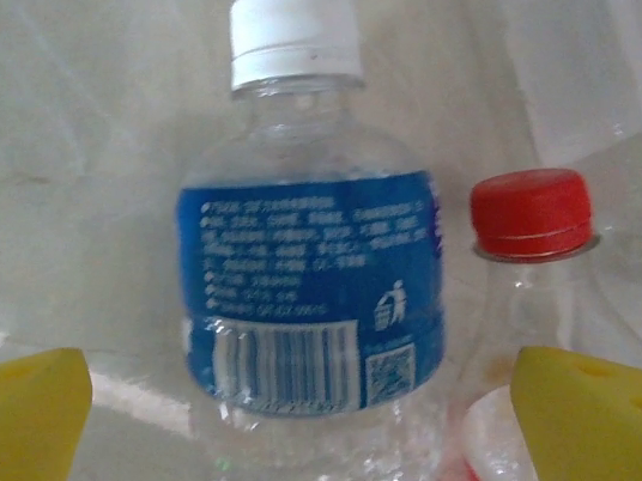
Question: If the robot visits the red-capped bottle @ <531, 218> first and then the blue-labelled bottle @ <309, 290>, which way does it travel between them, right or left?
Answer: Left.

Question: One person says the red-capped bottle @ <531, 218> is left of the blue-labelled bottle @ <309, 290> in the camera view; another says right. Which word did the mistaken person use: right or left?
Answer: Left.

